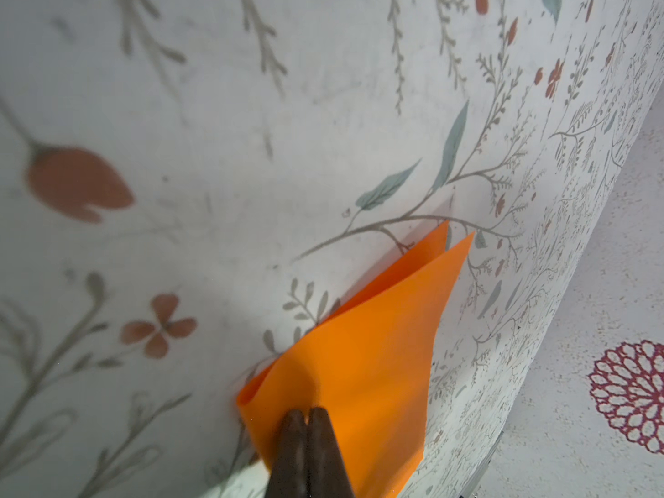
viewer distance to the spot at pixel (x=232, y=390) (cm): 7.2
viewer distance to the table at (x=229, y=121) (cm): 5.1
viewer distance to the spot at pixel (x=531, y=100) (cm): 14.7
viewer distance to the spot at pixel (x=524, y=115) (cm): 14.7
